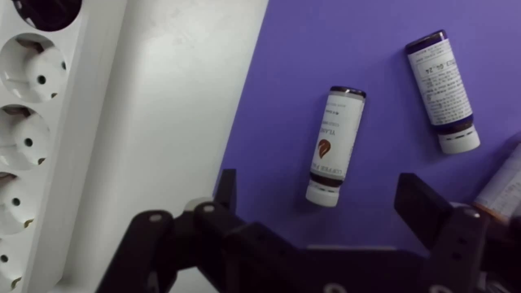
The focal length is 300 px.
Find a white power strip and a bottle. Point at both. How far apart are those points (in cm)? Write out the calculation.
White power strip: at (55, 62), depth ≈ 19.0 cm
Bottle: at (346, 99), depth ≈ 18.8 cm
Gap in the image plane ≈ 18.6 cm
Depth gap = 19.0 − 18.8 = 0.2 cm
Total distance = √(gap in the image plane² + depth gap²) = √(18.6² + 0.2²) = 18.6 cm
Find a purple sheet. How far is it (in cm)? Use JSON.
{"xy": [331, 43], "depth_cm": 20.7}
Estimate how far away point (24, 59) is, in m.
0.187
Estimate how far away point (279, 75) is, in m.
0.211
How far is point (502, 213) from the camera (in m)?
0.190
